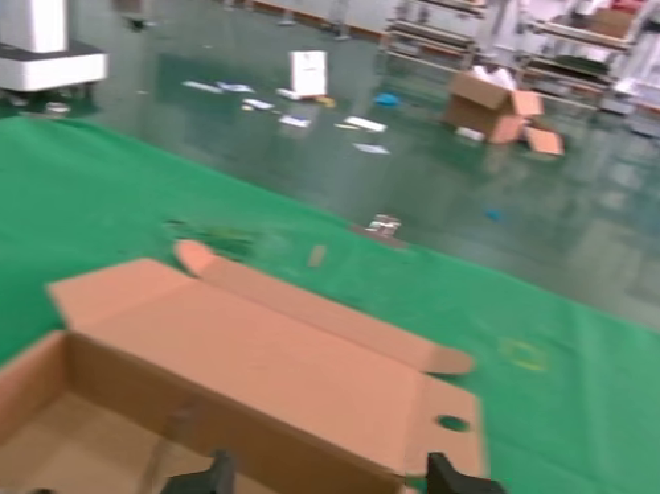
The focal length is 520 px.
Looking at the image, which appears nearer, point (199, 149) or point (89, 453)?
point (89, 453)

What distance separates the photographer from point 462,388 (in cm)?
45.4

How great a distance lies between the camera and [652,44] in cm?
612.0

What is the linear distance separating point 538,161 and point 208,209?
4202mm

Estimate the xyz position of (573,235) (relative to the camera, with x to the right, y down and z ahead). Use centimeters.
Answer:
(148.1, -6.5, 323.6)

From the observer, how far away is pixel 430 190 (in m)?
3.256

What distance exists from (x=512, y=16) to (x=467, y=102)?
121.64 inches

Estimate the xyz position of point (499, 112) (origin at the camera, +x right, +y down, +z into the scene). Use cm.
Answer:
(124.8, -99.0, 394.3)

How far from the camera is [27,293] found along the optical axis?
1.400 feet

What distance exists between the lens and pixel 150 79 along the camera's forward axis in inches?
148.35

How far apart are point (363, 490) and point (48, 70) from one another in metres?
2.973

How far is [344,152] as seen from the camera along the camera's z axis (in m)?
3.431

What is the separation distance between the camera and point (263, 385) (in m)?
0.344

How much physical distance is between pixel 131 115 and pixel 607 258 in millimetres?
2930

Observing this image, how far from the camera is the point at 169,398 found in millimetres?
327

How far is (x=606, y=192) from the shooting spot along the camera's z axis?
163.64 inches

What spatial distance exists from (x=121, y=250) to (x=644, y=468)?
507 millimetres

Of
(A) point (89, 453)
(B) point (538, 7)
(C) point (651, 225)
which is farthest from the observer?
(B) point (538, 7)

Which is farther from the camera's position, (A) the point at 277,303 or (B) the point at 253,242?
(B) the point at 253,242

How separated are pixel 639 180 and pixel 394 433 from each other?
5.160 meters

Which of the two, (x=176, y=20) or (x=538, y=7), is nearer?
(x=176, y=20)

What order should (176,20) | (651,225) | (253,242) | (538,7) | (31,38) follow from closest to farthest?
(253,242)
(31,38)
(651,225)
(176,20)
(538,7)

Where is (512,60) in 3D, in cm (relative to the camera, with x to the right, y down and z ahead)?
(218.2, -224.1, 641.4)
